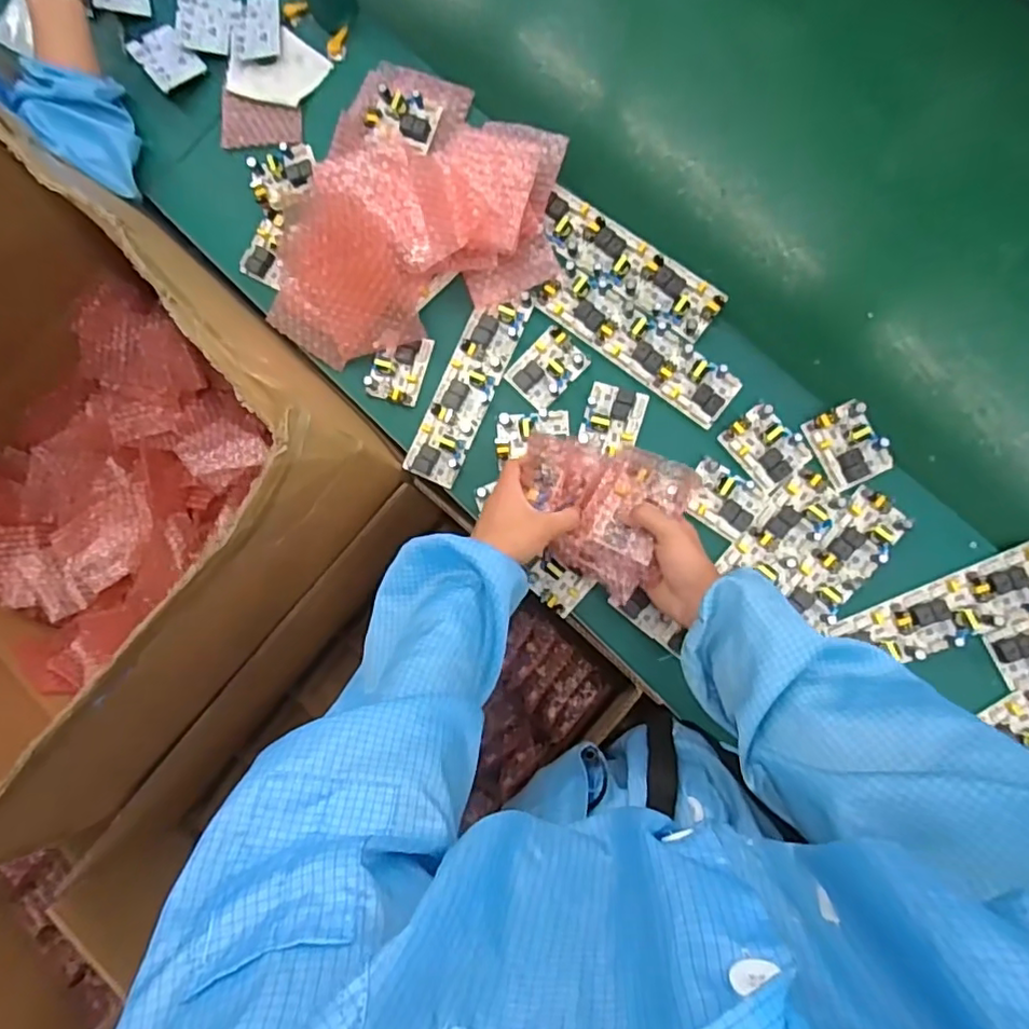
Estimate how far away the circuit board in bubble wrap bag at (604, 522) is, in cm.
60.0
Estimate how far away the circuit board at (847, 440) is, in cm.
65.8
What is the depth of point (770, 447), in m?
0.664
